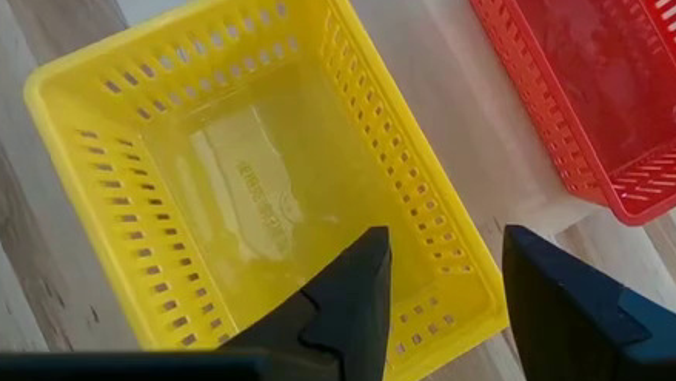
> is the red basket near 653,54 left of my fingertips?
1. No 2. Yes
1. No
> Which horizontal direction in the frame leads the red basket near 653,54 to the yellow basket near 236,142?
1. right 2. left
2. left
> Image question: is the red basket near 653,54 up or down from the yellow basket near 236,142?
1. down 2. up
2. up
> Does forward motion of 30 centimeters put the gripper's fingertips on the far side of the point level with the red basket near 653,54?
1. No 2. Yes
2. Yes
